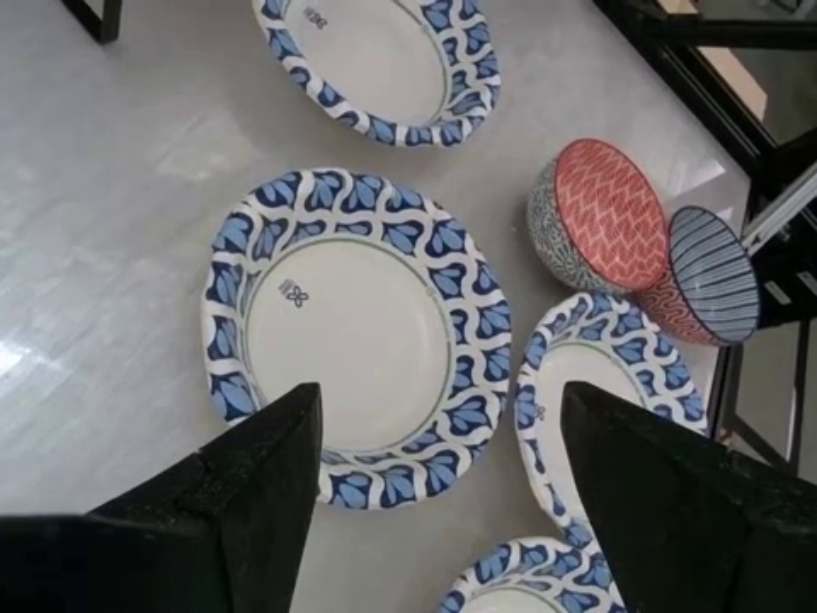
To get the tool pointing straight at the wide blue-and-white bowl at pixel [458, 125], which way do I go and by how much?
Right 3.3 cm / up 4.8 cm.

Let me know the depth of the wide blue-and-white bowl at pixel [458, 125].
Roughly 37.2 cm.

